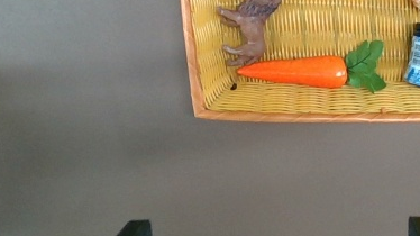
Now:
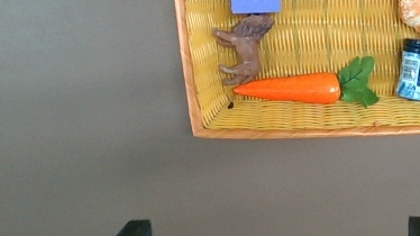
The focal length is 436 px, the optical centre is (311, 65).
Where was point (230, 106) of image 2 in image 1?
[233, 87]
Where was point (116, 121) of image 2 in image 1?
[116, 100]
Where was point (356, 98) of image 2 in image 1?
[363, 83]
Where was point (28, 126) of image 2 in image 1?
[27, 102]
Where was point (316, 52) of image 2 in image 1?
[323, 34]
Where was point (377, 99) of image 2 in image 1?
[385, 85]
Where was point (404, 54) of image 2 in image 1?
[415, 39]
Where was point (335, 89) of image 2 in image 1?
[341, 73]
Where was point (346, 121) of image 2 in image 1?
[352, 107]
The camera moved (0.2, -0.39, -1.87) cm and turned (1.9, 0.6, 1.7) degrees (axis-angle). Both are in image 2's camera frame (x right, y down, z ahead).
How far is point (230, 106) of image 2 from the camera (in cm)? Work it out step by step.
In image 1: (233, 87)
Lens distortion: small
Without the rotation = (233, 87) rotated by (-1.9, -0.6, -1.7) degrees = (229, 104)
Shift in y = 104 - 106 = -2 px, too small to triangulate
Depth by eye: about 60.2 cm
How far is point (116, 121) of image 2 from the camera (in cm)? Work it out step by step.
In image 1: (116, 100)
Lens distortion: small
Without the rotation = (116, 100) rotated by (-1.9, -0.6, -1.7) degrees = (111, 121)
Shift in x = 111 - 116 = -5 px, too small to triangulate
Depth by eye: about 61.9 cm
